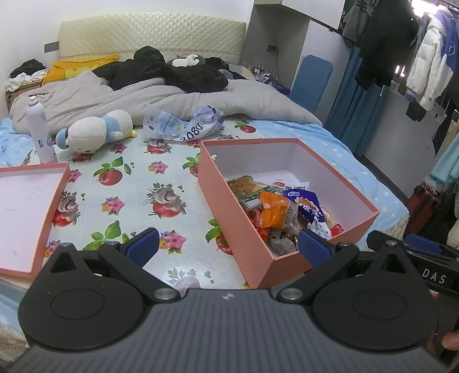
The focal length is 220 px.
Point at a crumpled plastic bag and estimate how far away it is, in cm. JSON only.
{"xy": [186, 126], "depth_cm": 68.3}
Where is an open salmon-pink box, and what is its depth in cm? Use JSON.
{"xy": [229, 200], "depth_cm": 37.8}
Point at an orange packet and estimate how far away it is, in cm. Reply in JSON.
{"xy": [273, 207], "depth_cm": 41.9}
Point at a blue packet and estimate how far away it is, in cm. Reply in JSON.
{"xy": [308, 207], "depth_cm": 45.4}
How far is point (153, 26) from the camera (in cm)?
146.6
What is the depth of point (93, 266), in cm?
7.7
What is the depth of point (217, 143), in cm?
52.3
